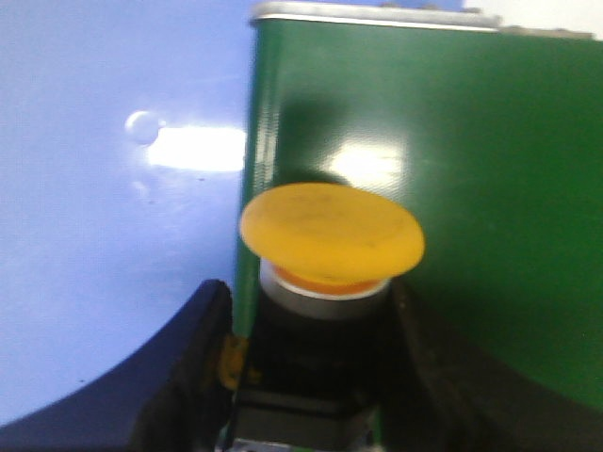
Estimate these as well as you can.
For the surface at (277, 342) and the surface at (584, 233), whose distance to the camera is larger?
The surface at (584, 233)
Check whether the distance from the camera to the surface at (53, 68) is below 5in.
No
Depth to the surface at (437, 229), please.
6.2in
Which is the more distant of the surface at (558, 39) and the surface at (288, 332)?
The surface at (558, 39)
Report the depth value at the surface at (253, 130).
6.3in
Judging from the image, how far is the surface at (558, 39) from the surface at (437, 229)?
2.9in
